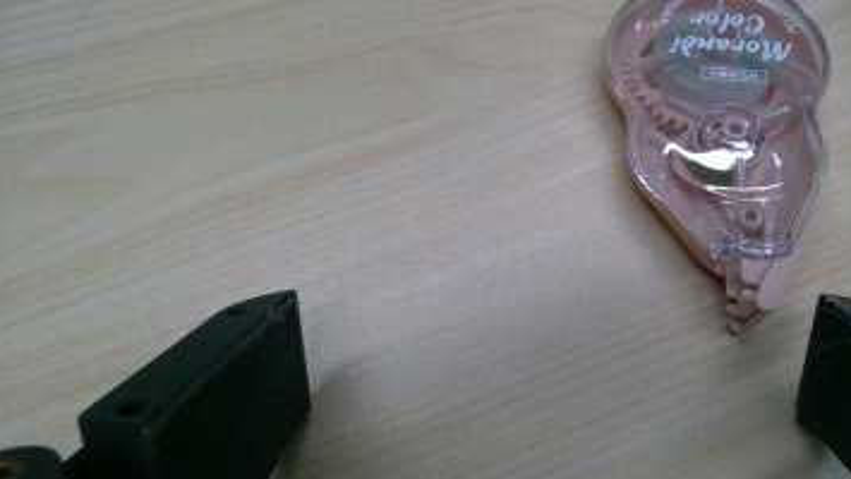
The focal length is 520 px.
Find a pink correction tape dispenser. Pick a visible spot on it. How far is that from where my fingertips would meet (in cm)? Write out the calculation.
Where the fingertips would meet: pixel (553, 317), depth ≈ 11.2 cm
Pink correction tape dispenser: pixel (720, 65), depth ≈ 12.4 cm
Forward = object depth − fingertip depth = 12.4 − 11.2 = 1.2 cm
Right of the fingertips ≈ 4.1 cm
Down from the fingertips ≈ -6.0 cm
Straight-line distance = √(forward² + right² + down²) = √(1.2² + 4.1² + (-6.0)²) = 7.4 cm
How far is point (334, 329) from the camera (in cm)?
10.7
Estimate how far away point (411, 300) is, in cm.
11.0
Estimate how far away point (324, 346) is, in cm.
10.6
